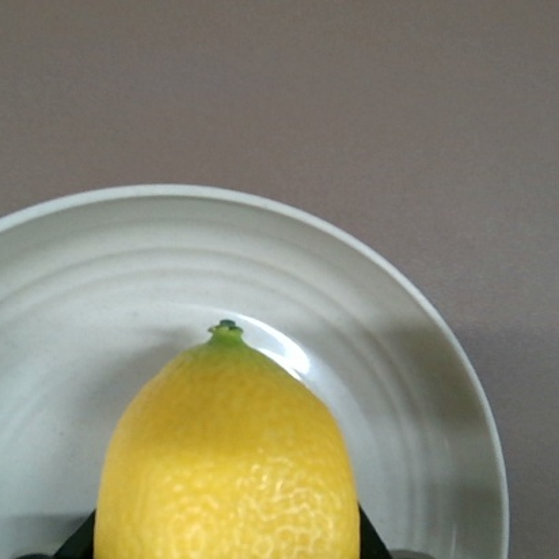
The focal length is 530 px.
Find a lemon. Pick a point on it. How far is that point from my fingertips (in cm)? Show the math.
Where the fingertips would meet: at (233, 530), depth: about 16.4 cm
Lemon: at (227, 535), depth: about 10.1 cm
Ahead = object depth - fingertip depth = 10.1 - 16.4 = -6.3 cm
Right of the fingertips: about 0.3 cm
Down from the fingertips: about -2.3 cm
Distance = sqrt(ahead^2 + right^2 + down^2) = sqrt((-6.3)^2 + 0.3^2 + (-2.3)^2) = 6.7 cm
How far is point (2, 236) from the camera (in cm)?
12.4
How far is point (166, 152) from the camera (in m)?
0.160
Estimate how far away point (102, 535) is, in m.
0.112
